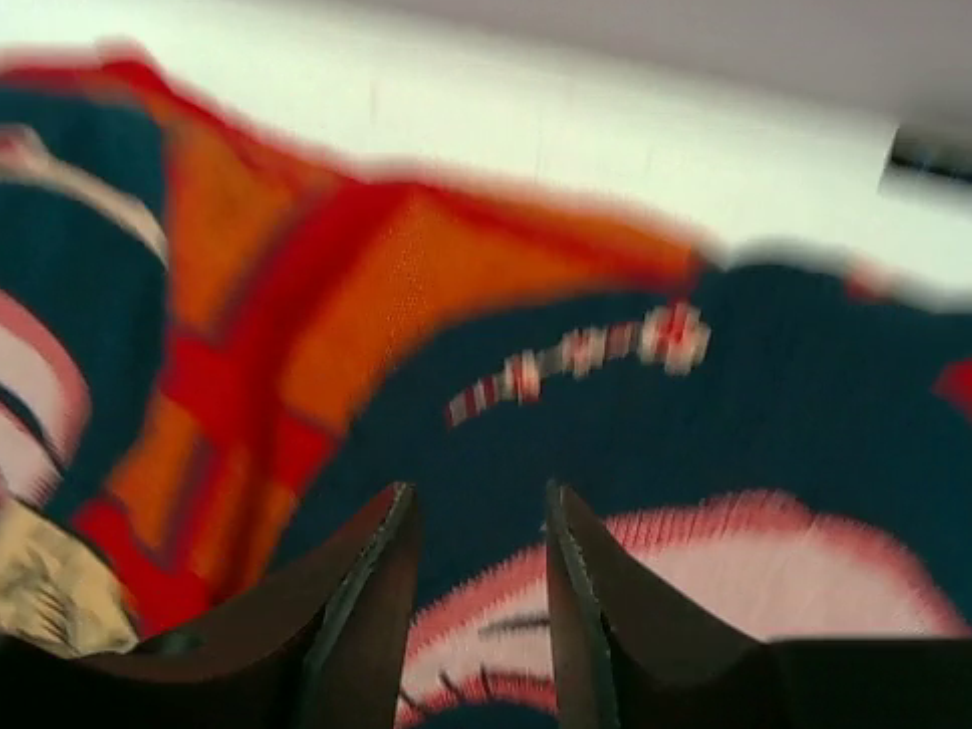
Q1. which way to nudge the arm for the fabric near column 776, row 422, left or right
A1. Right

